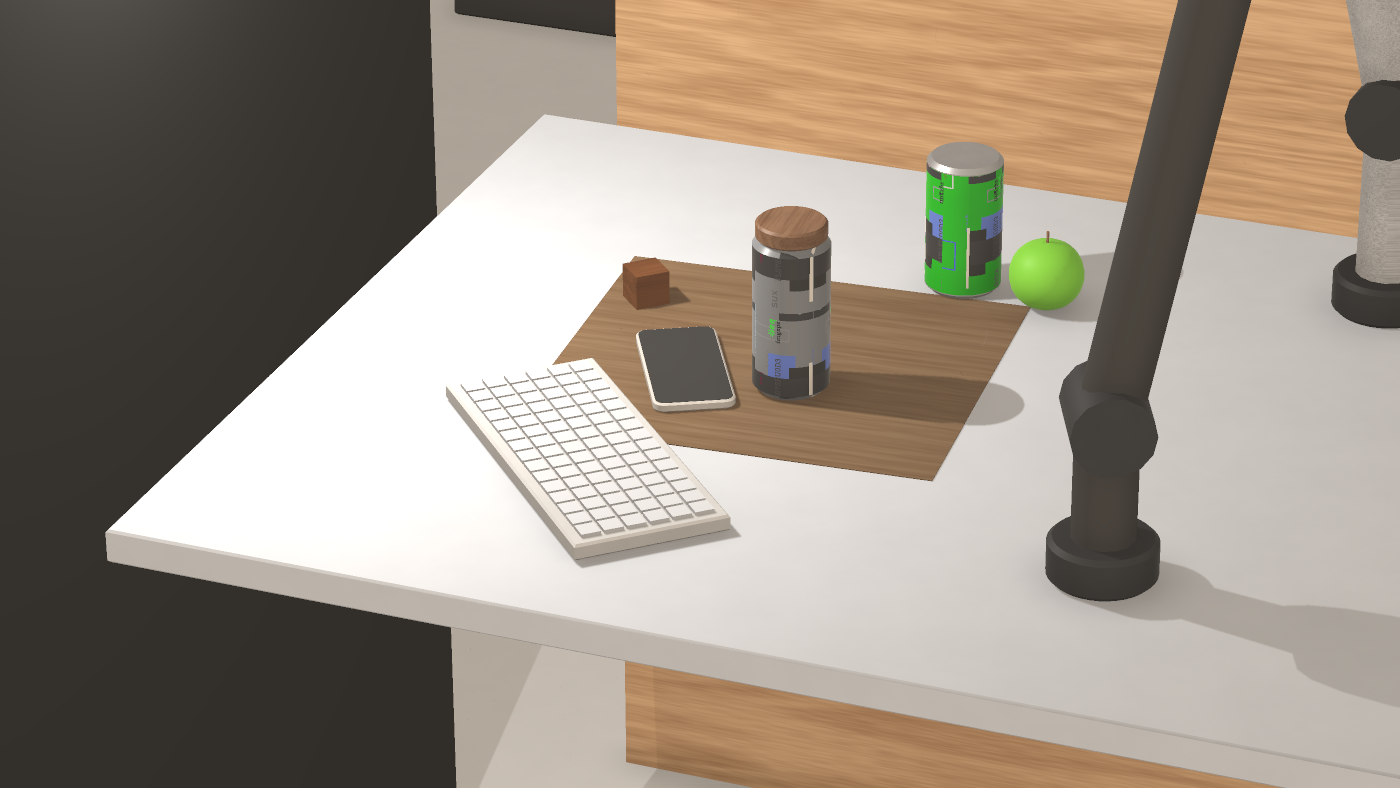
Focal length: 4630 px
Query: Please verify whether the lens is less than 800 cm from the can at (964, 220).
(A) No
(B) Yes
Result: (B) Yes
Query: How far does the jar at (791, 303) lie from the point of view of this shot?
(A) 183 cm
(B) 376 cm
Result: (B) 376 cm
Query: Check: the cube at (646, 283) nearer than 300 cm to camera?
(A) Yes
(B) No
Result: (B) No
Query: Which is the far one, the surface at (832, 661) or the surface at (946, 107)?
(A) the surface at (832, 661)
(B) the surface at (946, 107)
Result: (B) the surface at (946, 107)
